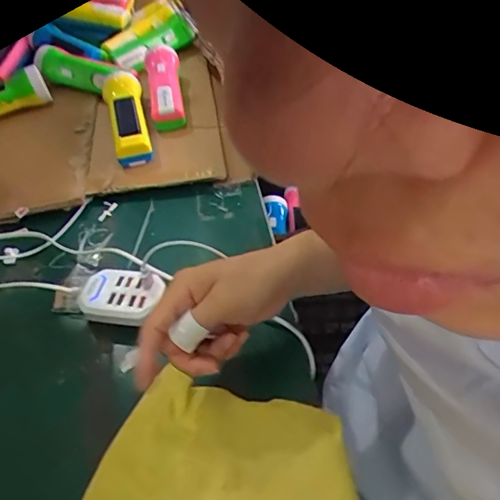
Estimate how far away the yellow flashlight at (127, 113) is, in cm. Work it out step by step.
Endpoints: (116, 72), (138, 165)
Real size: about 12.4 cm
Size in pixels = sqrt((138 - 116)^2 + (165 - 72)^2) = 96 px
Focal length: about 490 px
Depth = focal length * real size / size in pixels = 490 * 12.4 / 96 = 63.3 cm
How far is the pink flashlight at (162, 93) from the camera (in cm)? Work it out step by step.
Endpoints: (160, 44), (170, 131)
Real size: about 12.3 cm
Size in pixels = sqrt((170 - 160)^2 + (131 - 44)^2) = 88 px
Depth = focal length * real size / size in pixels = 490 * 12.3 / 88 = 68.5 cm
